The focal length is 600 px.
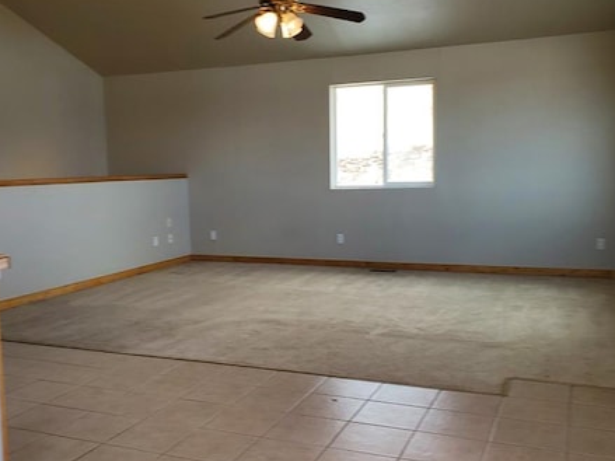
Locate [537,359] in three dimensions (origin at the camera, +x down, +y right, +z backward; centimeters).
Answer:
(79, 141, -373)

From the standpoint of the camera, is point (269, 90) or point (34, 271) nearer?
point (34, 271)

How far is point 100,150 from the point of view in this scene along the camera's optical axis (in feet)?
27.8

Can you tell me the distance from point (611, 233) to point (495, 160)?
1374 mm

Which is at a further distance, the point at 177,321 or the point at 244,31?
the point at 244,31

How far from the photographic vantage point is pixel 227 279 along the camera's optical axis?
668 centimetres

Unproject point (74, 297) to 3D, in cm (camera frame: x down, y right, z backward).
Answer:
(66, -228, -582)

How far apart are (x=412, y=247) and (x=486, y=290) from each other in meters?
1.41

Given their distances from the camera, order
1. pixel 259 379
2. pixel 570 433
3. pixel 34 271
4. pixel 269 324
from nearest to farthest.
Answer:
pixel 570 433 → pixel 259 379 → pixel 269 324 → pixel 34 271

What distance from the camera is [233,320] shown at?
484 centimetres

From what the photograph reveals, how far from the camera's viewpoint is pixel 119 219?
6.81m

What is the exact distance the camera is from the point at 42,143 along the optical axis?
24.9ft

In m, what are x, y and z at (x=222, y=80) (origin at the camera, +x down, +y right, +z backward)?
(-1.96, -1.12, -7.80)

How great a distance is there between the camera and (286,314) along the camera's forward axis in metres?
5.00

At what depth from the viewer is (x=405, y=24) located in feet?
20.7

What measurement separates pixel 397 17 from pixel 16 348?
4.69 metres

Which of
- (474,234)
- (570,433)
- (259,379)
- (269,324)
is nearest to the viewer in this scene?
(570,433)

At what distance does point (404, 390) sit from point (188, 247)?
538 centimetres

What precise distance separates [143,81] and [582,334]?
6387 millimetres

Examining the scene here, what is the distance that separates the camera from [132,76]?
825cm

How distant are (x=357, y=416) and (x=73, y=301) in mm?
3656

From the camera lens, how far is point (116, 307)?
538cm

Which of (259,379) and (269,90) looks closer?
(259,379)
